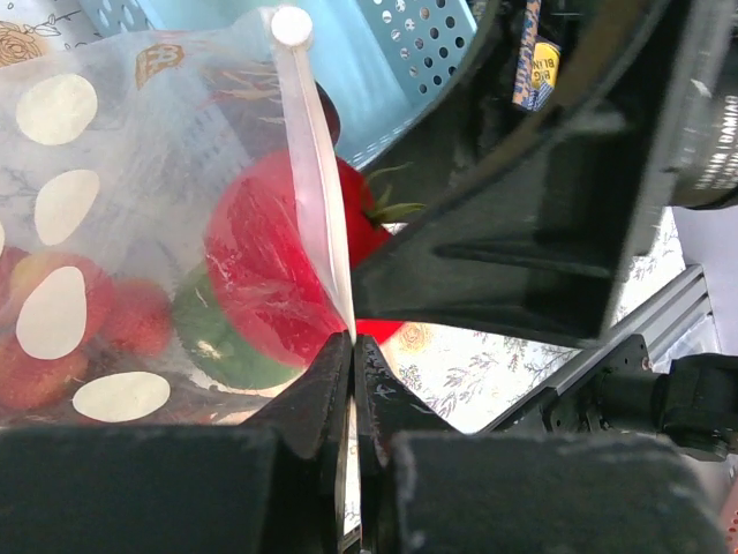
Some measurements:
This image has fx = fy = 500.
Q1. depth from camera for the zip-top bag at 17,266
Options: 0.231 metres | 0.117 metres | 0.455 metres | 0.059 metres
A1. 0.231 metres

Q2. how much deeper in the frame is pixel 459,100 than pixel 586,151
Options: 0.040 metres | 0.074 metres
A2. 0.074 metres

Q3. Roughly how far is pixel 153,366 from the zip-top bag at 17,266 in the actual scene?
Options: 0.037 metres | 0.017 metres | 0.082 metres | 0.180 metres
A3. 0.082 metres

Q4. Would you say pixel 677,253 or pixel 669,171 is farther from the camera?
Options: pixel 677,253 | pixel 669,171
A4. pixel 677,253

Q5. What is the depth value of pixel 733,484?
Options: 0.698 metres | 0.389 metres
A5. 0.698 metres

Q6. Nearer to camera: pixel 153,366, or pixel 592,247?
Options: pixel 153,366 | pixel 592,247
A6. pixel 592,247

